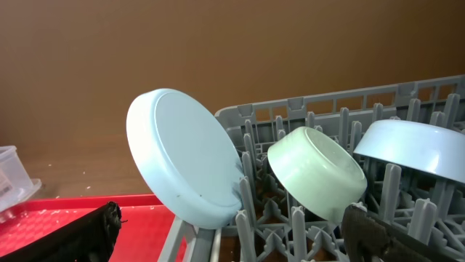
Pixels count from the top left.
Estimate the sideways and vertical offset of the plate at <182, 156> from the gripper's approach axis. 0.048 m left, 0.049 m down
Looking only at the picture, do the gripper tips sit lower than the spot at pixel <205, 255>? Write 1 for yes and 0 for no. 0
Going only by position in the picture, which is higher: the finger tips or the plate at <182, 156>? the plate at <182, 156>
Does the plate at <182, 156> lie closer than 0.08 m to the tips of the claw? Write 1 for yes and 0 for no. 0
